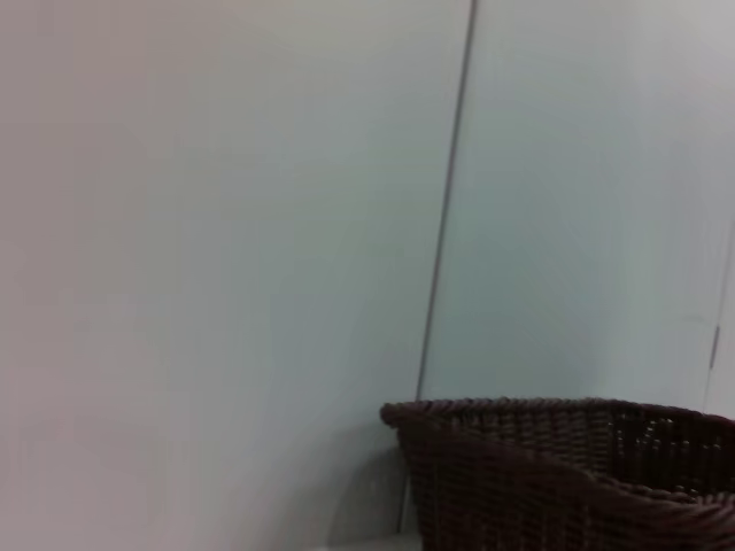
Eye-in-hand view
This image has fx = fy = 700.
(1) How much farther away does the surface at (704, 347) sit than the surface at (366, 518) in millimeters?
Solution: 209 mm.
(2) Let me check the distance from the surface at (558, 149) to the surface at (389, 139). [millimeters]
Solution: 152 mm.
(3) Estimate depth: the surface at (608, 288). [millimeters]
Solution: 569 mm.
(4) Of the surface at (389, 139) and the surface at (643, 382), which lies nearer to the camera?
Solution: The surface at (389, 139).
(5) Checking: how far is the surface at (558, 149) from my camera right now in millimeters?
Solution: 505 mm.
